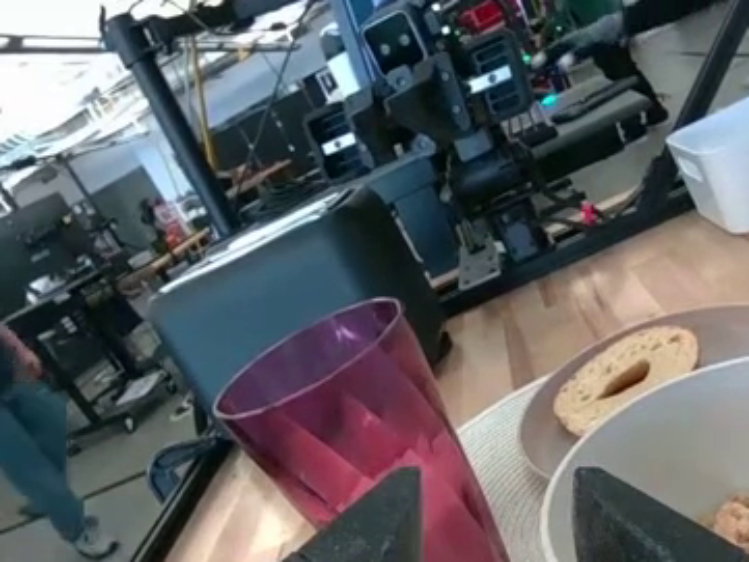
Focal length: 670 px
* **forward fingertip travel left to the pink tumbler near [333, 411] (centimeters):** 13.4
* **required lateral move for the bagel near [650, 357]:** right
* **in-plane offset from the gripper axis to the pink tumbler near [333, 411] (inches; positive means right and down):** (-2.0, 1.6)
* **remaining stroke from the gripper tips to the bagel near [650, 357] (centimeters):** 31.2
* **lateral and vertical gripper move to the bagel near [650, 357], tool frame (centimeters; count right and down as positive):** (12.4, 7.9)
